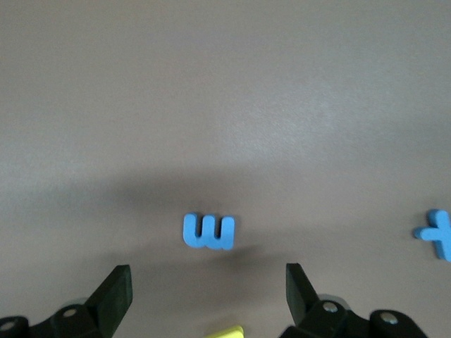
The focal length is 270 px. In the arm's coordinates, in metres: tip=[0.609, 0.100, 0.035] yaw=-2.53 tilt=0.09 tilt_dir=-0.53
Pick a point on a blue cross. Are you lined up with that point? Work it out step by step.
Blue cross: pixel (437, 232)
Where the gripper would land: (214, 248)
Offset right in the picture ≈ 0.159 m
Offset up in the picture ≈ 0.012 m
Picture right, in the arm's axes = (cos(yaw), sin(yaw)) = (cos(-2.53), sin(-2.53)) = (-0.819, -0.574)
Picture up, in the arm's axes = (-sin(yaw), cos(yaw)) = (0.574, -0.819)
Move = offset right × picture right + offset up × picture up = 0.159 × (-0.819, -0.574) + 0.012 × (0.574, -0.819) = (-0.123, -0.101) m
Goal = tip + move = (0.609, 0.100) + (-0.123, -0.101) = (0.486, -0.001) m
Length of the move = √((-0.123)² + (-0.101)²) = 0.159 m
Lined up (within 0.02 m)? 0.159 ≥ 0.02, so no
